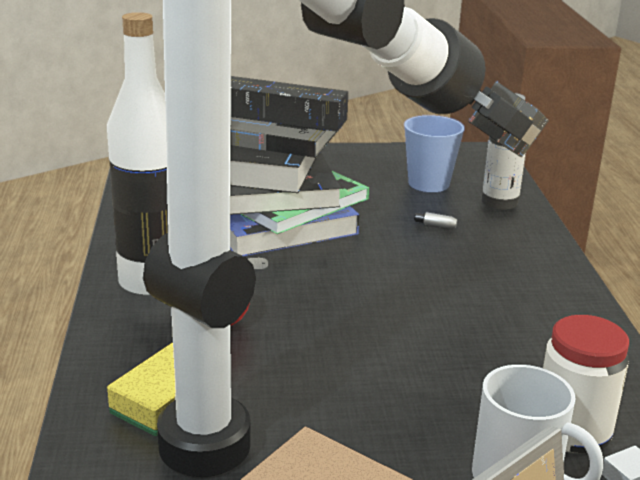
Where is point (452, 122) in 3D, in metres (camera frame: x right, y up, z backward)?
(0.184, 0.164, -1.344)

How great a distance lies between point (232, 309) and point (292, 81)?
305.3cm

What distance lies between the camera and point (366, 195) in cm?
124.1

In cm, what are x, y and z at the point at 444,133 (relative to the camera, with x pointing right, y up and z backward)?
(17.5, 15.0, -135.7)

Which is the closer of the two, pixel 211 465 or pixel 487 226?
pixel 211 465

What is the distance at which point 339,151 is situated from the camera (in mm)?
1456

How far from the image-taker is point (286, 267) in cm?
113.5

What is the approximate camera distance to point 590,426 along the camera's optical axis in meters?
0.832

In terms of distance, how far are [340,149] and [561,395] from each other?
28.74 inches

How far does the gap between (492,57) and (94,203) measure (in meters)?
1.319

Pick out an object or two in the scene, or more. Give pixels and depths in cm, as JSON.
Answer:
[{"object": "cup", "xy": [431, 151], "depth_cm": 129.8}, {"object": "jar", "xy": [590, 372], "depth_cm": 80.9}]

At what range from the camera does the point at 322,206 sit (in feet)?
3.861

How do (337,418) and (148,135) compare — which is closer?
(337,418)

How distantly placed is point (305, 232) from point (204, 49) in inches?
21.28

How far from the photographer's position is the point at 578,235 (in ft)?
7.989

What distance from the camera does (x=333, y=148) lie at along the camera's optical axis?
1465 mm

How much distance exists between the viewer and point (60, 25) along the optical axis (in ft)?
10.037

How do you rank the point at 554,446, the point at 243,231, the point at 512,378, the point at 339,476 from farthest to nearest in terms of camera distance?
1. the point at 243,231
2. the point at 512,378
3. the point at 339,476
4. the point at 554,446
